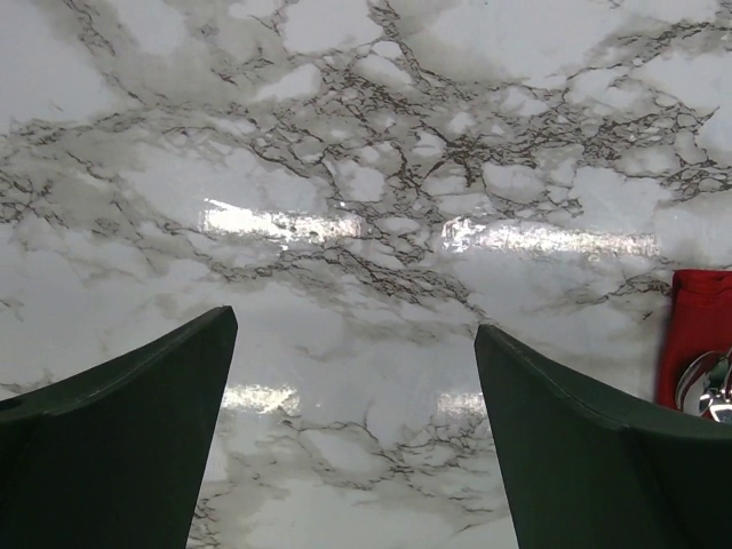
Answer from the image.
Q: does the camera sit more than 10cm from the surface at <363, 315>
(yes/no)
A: Yes.
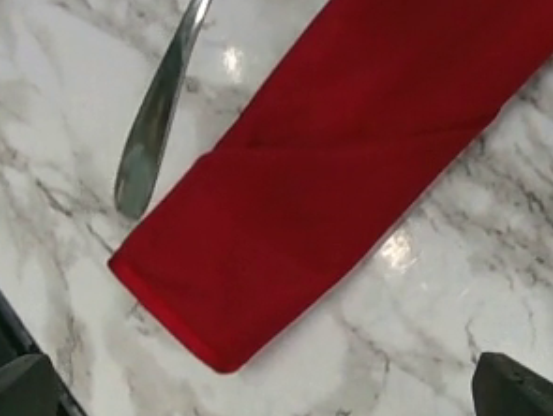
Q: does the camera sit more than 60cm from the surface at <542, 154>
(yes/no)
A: No.
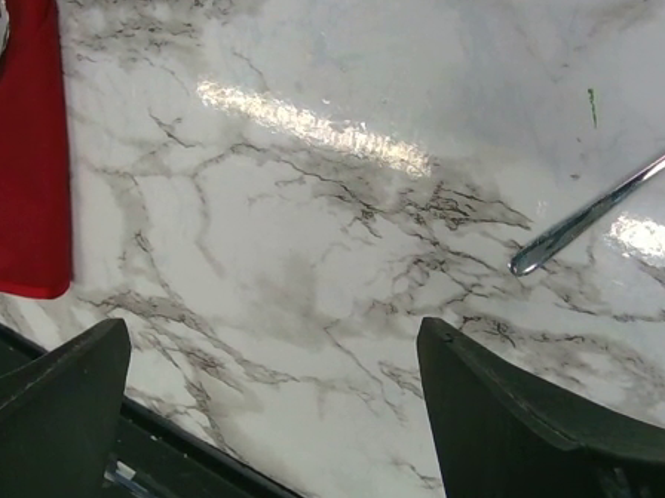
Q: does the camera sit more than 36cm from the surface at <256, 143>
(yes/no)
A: No.
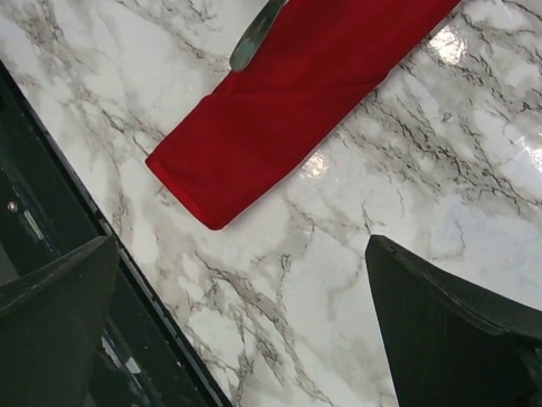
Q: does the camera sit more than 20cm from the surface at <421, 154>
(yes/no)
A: Yes.
